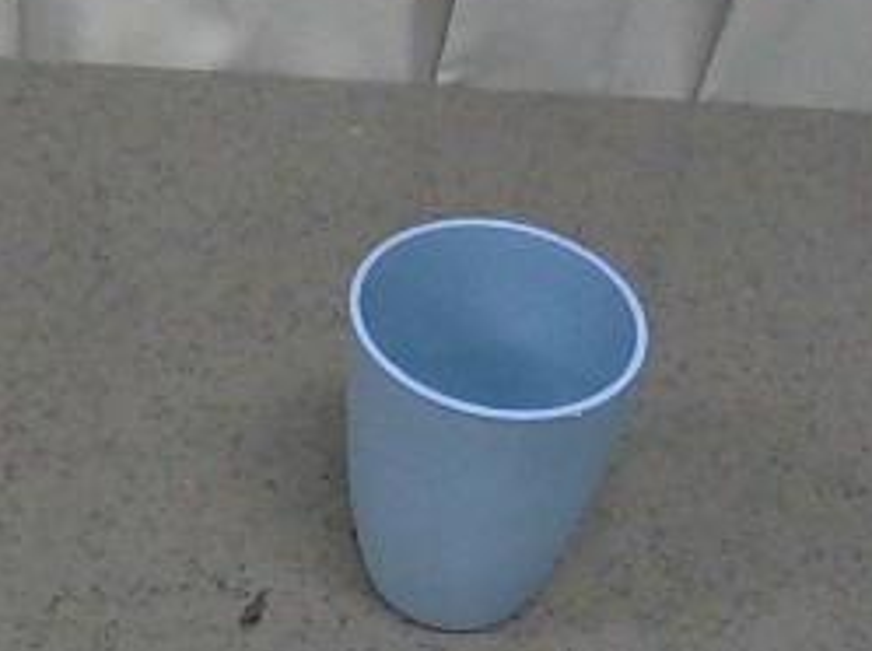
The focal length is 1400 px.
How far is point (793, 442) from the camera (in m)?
0.49
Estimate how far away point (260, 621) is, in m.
0.41
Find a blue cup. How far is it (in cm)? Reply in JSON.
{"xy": [485, 418], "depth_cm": 34.3}
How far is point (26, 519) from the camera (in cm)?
44.1
